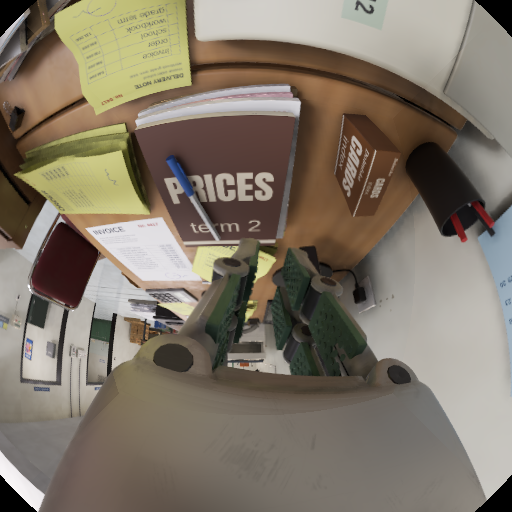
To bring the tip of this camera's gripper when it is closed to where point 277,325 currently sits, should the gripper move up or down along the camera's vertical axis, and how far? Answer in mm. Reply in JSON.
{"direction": "down", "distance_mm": 23}

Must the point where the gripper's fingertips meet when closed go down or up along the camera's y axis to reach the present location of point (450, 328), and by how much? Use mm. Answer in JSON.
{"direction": "down", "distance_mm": 97}

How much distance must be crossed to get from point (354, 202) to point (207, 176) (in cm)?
15.6

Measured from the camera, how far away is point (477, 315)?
0.156 meters

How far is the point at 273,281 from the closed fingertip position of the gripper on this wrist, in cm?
43.0

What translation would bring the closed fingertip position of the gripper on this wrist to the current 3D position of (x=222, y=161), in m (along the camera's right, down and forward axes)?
(-0.038, -0.110, 0.048)

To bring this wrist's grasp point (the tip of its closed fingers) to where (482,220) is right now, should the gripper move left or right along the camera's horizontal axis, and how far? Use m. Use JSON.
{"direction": "right", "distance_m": 0.275}

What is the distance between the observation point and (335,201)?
0.978ft

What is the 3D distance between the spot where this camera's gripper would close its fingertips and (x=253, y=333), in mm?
2365

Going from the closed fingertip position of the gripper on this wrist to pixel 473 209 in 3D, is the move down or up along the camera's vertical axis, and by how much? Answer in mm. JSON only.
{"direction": "up", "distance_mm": 80}

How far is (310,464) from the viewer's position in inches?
0.69

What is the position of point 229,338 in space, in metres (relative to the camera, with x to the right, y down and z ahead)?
(-0.013, 0.041, 0.095)

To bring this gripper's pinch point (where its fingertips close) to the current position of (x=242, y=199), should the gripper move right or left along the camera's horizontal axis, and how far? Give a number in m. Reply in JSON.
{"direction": "left", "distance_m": 0.022}

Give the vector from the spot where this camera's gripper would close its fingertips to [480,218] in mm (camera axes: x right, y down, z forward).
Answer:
(274, -68, 10)

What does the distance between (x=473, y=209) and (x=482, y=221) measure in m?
0.020

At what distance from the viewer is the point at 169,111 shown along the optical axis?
13.3 cm

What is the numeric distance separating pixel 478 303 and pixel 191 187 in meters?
0.411

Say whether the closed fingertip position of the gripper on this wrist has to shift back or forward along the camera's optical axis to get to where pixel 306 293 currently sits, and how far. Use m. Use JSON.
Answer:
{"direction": "back", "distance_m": 0.024}

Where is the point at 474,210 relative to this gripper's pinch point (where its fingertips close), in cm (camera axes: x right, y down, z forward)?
(27.2, -7.9, 1.8)

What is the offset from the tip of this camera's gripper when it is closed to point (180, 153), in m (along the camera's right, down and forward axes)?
(-0.076, -0.115, 0.035)
